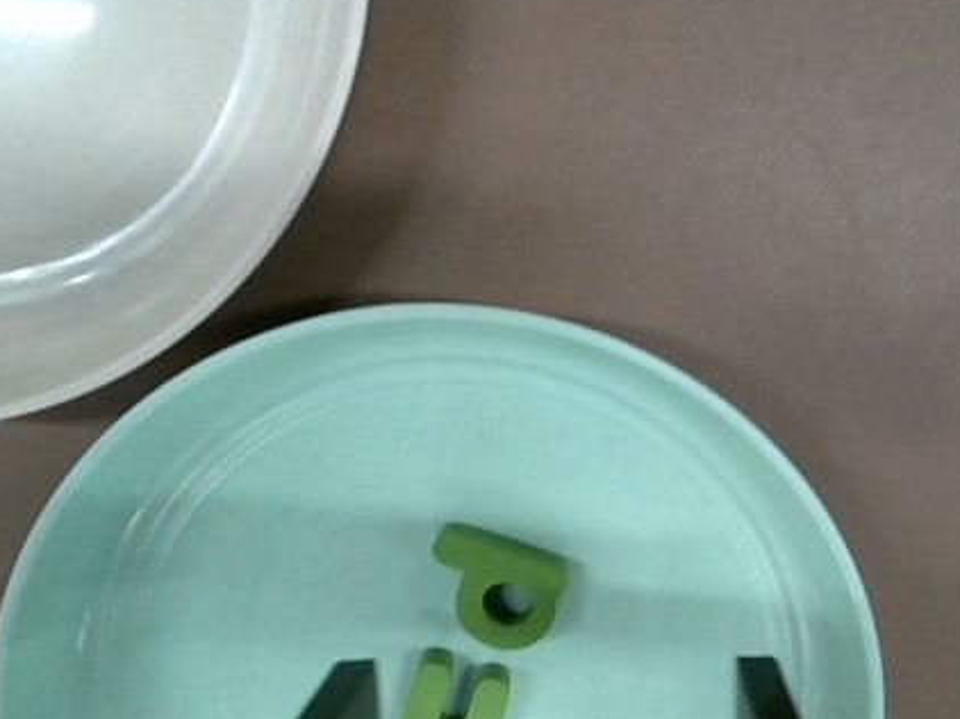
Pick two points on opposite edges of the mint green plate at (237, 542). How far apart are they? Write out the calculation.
True span ≈ 18.8 cm
Opposite edges: (3, 608), (867, 608)
Apparent span = 867 − 3 = 864 px
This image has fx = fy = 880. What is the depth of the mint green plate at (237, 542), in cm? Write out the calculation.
Depth = focal length × true span ÷ apparent span = 880 × 18.8 ÷ 864 = 19.1 cm
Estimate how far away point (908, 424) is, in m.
0.218
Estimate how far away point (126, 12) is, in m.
0.188
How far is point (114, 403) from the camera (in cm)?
20.9
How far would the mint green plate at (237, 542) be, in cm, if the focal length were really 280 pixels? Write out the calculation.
Depth = focal length × true span ÷ apparent span = 280 × 18.8 ÷ 864 = 6.1 cm
